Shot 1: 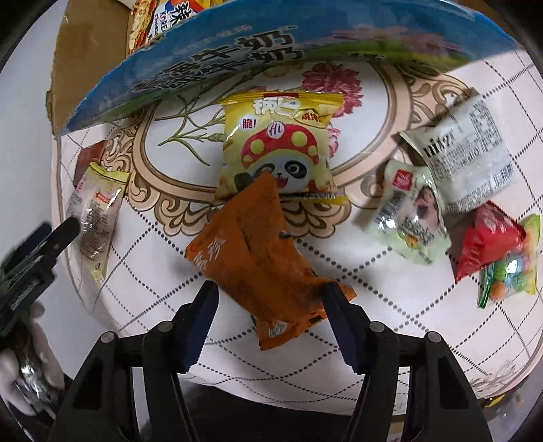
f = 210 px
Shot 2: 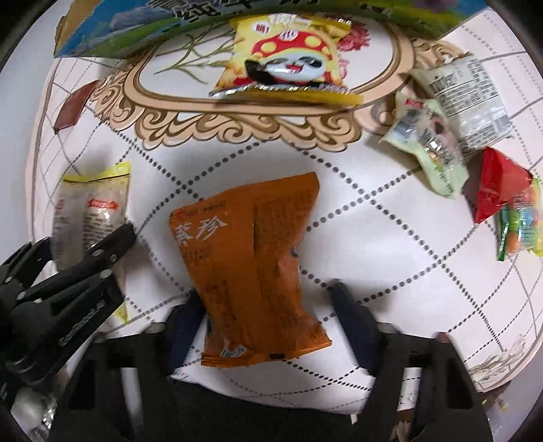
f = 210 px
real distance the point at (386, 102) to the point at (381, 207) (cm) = 7.2
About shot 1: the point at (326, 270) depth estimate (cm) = 13.1
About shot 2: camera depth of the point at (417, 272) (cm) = 10.9
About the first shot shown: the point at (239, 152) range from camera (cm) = 13.8
